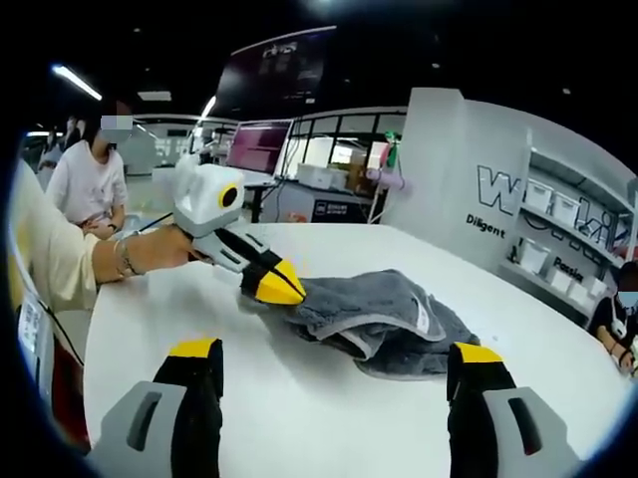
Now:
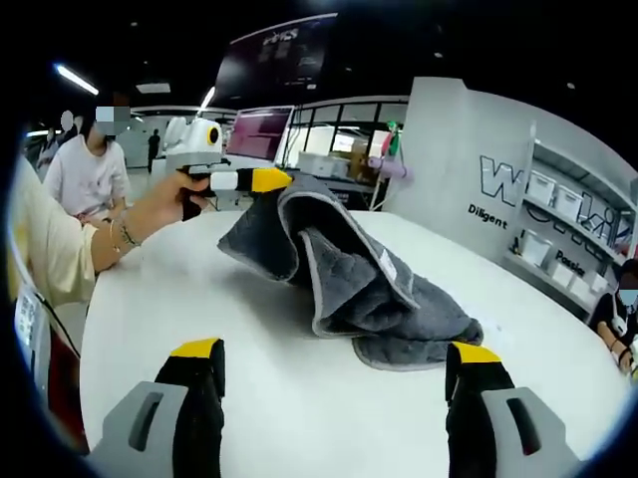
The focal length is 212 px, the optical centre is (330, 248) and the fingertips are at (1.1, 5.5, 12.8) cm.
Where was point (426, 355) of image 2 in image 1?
[422, 366]
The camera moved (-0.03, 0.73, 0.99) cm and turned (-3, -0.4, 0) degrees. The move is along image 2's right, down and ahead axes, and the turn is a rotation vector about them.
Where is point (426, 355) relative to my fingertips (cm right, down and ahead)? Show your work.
Same point in image 1: (422, 366)
Lens distortion: too large to triangulate
Estimated depth ~ 21.7 cm
Right of the camera ~ 11.8 cm
Down from the camera ~ 13.1 cm
Offset = (right, down, depth) - fingertips = (11.8, 13.1, 21.7) - (1.1, 5.5, 12.8) = (10.7, 7.6, 8.9) cm
Between the fingers? no
